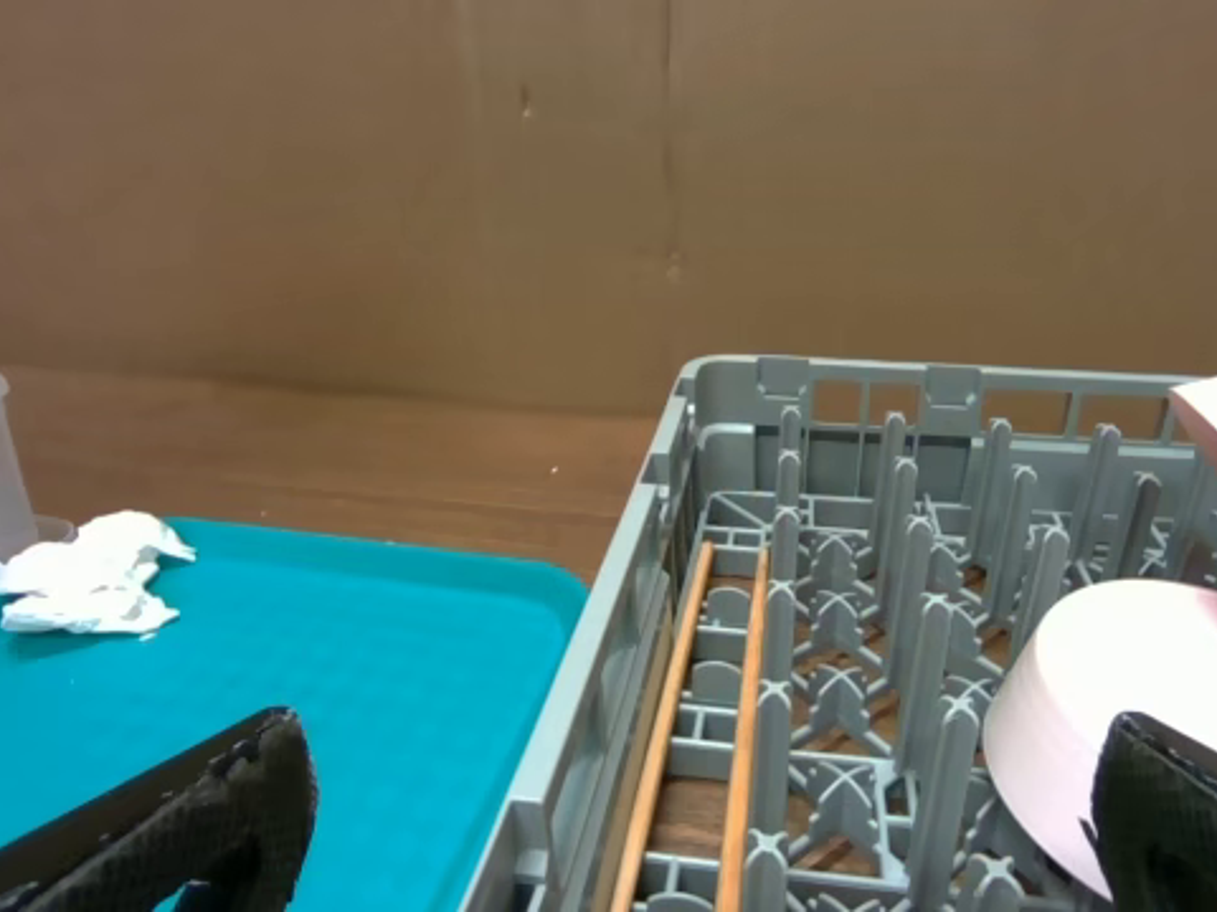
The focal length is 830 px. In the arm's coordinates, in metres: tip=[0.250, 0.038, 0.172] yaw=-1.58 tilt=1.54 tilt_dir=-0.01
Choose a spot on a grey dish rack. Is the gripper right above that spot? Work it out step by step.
Grey dish rack: at (946, 492)
Where the gripper would land: below the image
Offset right in the image: about 0.145 m
Offset up in the image: about 0.356 m
Image right, in the arm's axes = (cos(yaw), sin(yaw)) = (cos(-1.58), sin(-1.58)) = (-0.009, -1.000)
Image up, in the arm's axes = (-sin(yaw), cos(yaw)) = (1.000, -0.009)
Move = offset right * image right + offset up * image up = 0.145 * (-0.009, -1.000) + 0.356 * (1.000, -0.009) = (0.355, -0.148) m
New position = tip + move = (0.250, 0.038) + (0.355, -0.148) = (0.605, -0.110) m
Length of the move = sqrt(0.355^2 + (-0.148)^2) = 0.385 m
Lined up (within 0.02 m)? 0.385 >= 0.02, so no
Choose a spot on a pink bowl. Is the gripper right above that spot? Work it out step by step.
Pink bowl: at (1167, 649)
Where the gripper would land: below the image
Offset right in the image: about 0.144 m
Offset up in the image: about 0.130 m
Image right, in the arm's axes = (cos(yaw), sin(yaw)) = (cos(-1.58), sin(-1.58)) = (-0.009, -1.000)
Image up, in the arm's axes = (-sin(yaw), cos(yaw)) = (1.000, -0.009)
Move = offset right * image right + offset up * image up = 0.144 * (-0.009, -1.000) + 0.130 * (1.000, -0.009) = (0.129, -0.145) m
New position = tip + move = (0.250, 0.038) + (0.129, -0.145) = (0.379, -0.107) m
Length of the move = sqrt(0.129^2 + (-0.145)^2) = 0.194 m
Lined up (within 0.02 m)? 0.194 >= 0.02, so no
